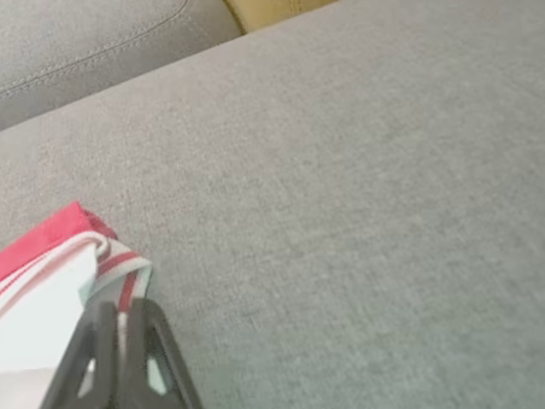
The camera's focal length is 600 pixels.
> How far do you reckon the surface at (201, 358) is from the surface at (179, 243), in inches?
about 2.1 inches
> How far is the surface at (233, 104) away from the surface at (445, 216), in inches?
about 4.8 inches
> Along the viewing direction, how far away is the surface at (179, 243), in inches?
about 8.4 inches
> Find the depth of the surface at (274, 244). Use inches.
about 8.1 inches
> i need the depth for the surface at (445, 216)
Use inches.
about 8.0 inches
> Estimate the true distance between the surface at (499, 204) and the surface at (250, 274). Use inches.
about 3.0 inches
